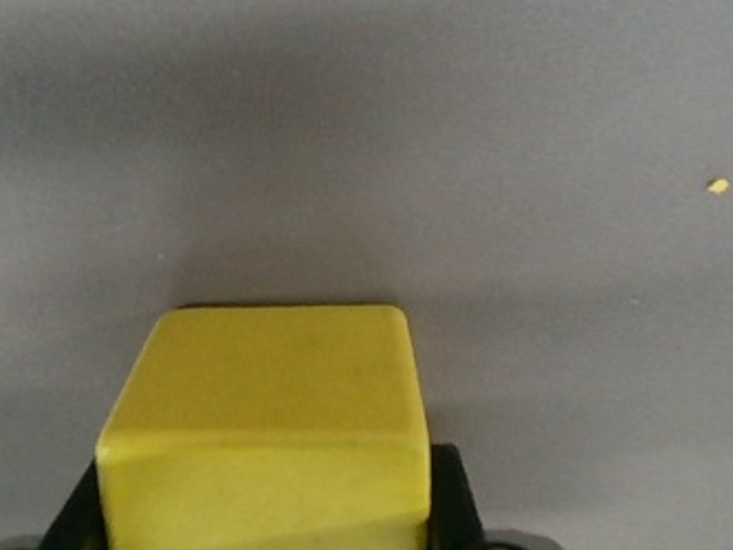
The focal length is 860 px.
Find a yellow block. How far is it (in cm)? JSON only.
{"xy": [263, 447], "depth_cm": 12.5}
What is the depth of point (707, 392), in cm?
17.3
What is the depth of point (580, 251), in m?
0.17
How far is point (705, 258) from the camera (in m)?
0.17
